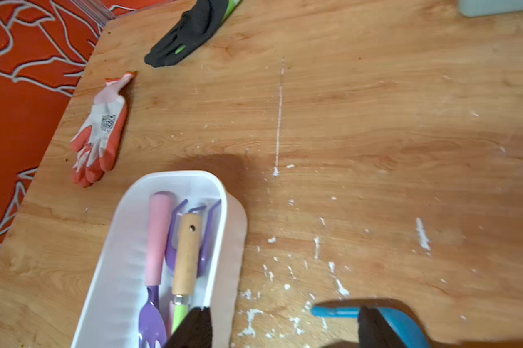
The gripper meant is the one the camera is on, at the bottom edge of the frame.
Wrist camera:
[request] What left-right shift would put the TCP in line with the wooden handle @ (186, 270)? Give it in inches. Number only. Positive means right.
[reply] -4.5
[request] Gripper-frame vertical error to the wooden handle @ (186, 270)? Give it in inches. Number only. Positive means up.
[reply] -5.5
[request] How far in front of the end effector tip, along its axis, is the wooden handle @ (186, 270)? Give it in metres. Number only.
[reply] 0.159
